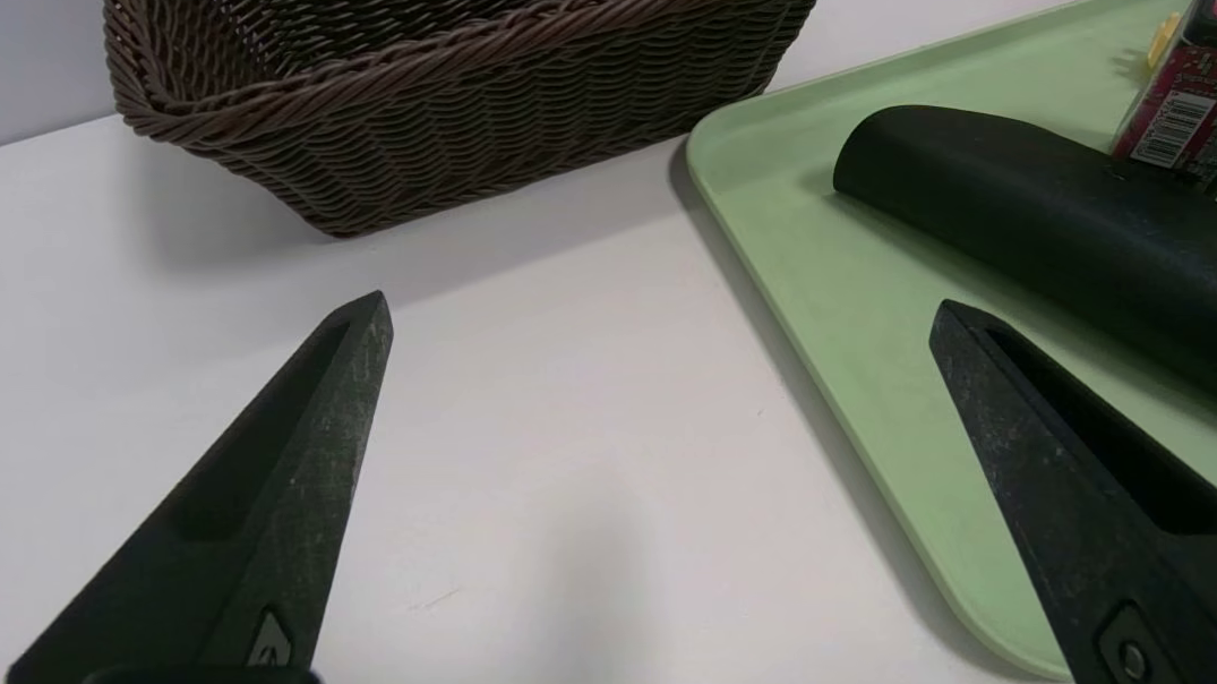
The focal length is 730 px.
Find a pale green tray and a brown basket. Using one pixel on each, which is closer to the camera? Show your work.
Pale green tray: pixel (857, 278), depth ~ 29.7 cm
Brown basket: pixel (400, 68), depth ~ 24.6 cm
Comparison: 24.6 < 29.7
Answer: brown basket
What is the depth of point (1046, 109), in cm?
34.2
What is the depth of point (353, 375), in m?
0.103
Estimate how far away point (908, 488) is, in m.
0.244
